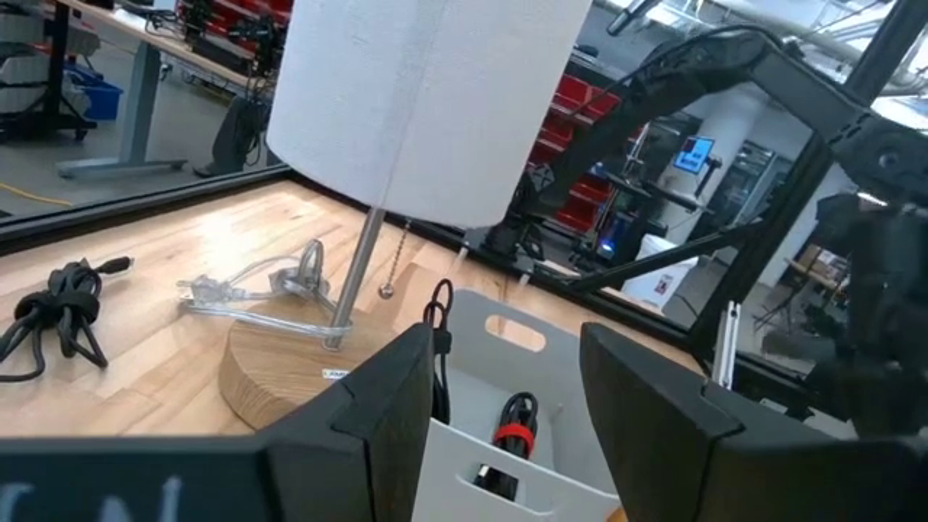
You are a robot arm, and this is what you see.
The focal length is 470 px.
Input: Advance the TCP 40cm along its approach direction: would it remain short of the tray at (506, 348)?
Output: No.
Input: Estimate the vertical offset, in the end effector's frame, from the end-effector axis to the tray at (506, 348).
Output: Down by 17.4cm.
